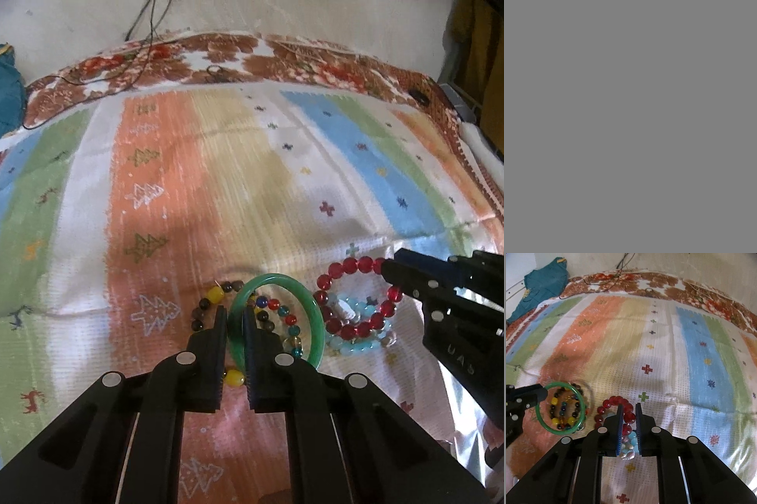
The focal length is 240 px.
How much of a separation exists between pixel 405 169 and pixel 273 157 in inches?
9.95

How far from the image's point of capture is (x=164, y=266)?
197 mm

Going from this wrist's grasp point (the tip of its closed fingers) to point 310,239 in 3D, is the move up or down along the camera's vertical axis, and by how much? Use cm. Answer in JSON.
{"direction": "up", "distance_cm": 4.9}

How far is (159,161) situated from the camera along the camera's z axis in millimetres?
261

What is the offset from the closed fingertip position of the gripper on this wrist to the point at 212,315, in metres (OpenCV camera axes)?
(-0.021, 0.014, 0.056)

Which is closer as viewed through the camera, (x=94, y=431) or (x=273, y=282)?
(x=94, y=431)

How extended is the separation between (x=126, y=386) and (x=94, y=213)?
0.715 feet

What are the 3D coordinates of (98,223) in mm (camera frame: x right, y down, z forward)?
(-157, -30, 207)

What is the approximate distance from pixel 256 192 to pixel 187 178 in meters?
0.08

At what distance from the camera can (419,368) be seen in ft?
0.56

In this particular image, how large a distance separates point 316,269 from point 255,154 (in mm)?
165

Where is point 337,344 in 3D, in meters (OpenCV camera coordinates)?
(0.074, 0.077, 0.182)

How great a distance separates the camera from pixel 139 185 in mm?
238

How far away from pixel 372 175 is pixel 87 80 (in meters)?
0.69

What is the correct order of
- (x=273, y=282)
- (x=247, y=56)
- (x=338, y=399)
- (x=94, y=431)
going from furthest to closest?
(x=247, y=56) → (x=273, y=282) → (x=338, y=399) → (x=94, y=431)

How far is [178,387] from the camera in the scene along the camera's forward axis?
0.06 meters

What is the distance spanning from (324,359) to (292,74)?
2.077 ft

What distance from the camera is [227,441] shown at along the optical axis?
13.4 cm

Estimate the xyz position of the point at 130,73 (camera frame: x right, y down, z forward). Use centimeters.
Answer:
(-28.2, -43.6, 40.0)

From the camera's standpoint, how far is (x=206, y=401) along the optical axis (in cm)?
5.9

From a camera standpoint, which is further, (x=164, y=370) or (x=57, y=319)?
(x=57, y=319)

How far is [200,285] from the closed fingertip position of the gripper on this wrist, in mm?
73

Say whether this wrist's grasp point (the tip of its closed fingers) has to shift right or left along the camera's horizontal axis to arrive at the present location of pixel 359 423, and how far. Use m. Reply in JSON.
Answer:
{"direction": "right", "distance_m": 0.039}

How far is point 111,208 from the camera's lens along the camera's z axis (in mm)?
218

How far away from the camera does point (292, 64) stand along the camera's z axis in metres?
0.50

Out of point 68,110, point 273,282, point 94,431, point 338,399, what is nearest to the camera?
point 94,431
